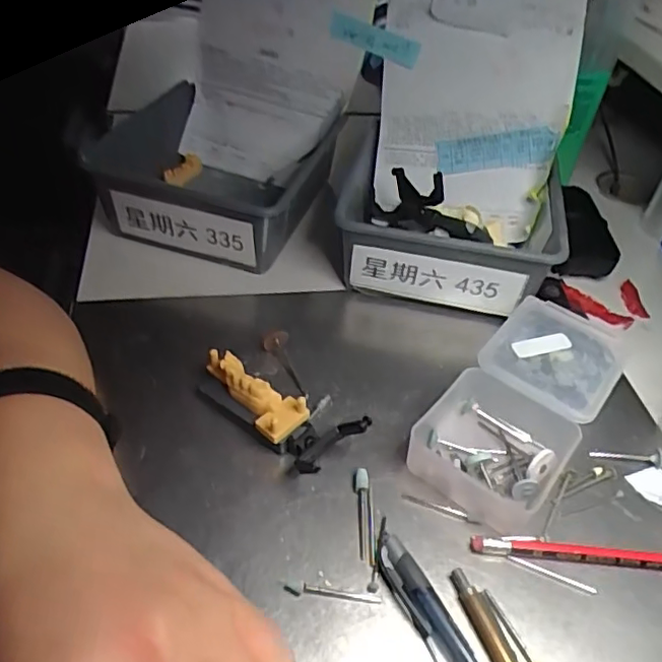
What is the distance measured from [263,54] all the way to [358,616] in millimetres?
408

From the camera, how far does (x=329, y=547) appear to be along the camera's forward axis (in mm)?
306

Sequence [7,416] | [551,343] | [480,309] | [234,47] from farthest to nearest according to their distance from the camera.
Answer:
1. [234,47]
2. [480,309]
3. [551,343]
4. [7,416]

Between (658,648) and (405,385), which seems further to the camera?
(405,385)

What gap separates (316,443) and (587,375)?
0.555 ft

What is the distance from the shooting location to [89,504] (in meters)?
0.217

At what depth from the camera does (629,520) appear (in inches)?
13.14

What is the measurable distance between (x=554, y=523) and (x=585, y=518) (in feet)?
0.068

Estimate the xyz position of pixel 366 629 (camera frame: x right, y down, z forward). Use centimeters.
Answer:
(1.6, 13.6, 27.9)

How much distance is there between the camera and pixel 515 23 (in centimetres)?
46.0

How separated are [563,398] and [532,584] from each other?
109 mm

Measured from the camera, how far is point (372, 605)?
0.939 feet

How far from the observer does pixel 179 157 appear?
521 millimetres

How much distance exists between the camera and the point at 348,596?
0.289m

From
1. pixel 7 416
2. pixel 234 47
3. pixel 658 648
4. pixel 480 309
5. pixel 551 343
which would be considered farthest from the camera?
pixel 234 47

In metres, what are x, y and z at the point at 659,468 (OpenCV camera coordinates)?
(0.193, 0.081, 0.358)

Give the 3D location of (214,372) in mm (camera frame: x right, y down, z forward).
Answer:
(-69, 24, 361)

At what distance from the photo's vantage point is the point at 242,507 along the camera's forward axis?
31.9cm

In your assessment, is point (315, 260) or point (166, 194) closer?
point (166, 194)

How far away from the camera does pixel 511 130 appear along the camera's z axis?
1.554 ft

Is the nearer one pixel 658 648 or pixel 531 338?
pixel 658 648

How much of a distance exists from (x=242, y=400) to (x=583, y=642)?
8.15 inches

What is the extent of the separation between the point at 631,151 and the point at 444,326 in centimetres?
41.3
